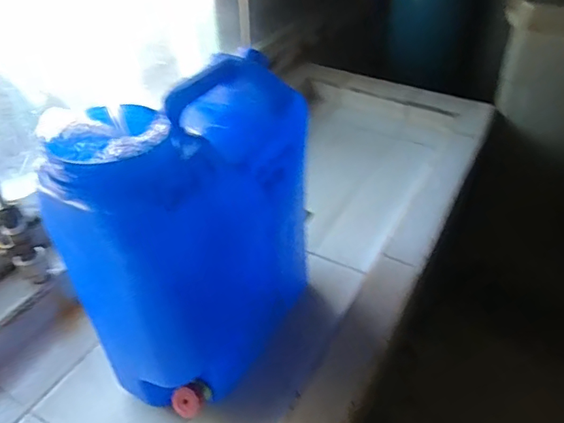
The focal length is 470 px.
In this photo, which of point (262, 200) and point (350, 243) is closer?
point (262, 200)

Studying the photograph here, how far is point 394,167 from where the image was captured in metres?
0.99

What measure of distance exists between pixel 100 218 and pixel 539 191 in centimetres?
121.4

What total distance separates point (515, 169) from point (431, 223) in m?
0.61

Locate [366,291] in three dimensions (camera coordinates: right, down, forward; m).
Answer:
(0.133, 0.124, 0.722)

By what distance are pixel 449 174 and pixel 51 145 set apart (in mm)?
728

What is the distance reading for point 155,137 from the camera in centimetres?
42.4

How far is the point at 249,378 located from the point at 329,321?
5.46 inches

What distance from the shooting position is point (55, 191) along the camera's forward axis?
0.42 metres

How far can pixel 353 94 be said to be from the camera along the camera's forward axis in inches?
47.80

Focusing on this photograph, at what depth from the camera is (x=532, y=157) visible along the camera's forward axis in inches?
47.36

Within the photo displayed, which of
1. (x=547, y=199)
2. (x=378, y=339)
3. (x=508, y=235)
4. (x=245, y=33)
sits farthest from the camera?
(x=508, y=235)

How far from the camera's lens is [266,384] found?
0.66 m

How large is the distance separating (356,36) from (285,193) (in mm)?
1208

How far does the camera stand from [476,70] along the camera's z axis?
1.35 metres

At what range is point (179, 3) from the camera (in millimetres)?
2002

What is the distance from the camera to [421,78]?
4.921 ft

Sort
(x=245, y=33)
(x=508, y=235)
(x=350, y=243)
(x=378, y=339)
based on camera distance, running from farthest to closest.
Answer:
1. (x=508, y=235)
2. (x=245, y=33)
3. (x=350, y=243)
4. (x=378, y=339)

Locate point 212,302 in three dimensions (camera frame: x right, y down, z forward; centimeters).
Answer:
(-8.4, 11.0, 58.3)

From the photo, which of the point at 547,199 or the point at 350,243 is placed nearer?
the point at 350,243

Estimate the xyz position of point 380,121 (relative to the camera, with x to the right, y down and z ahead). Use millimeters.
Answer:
(242, -220, 1109)

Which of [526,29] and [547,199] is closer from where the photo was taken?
[526,29]

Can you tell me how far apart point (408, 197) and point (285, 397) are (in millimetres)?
470
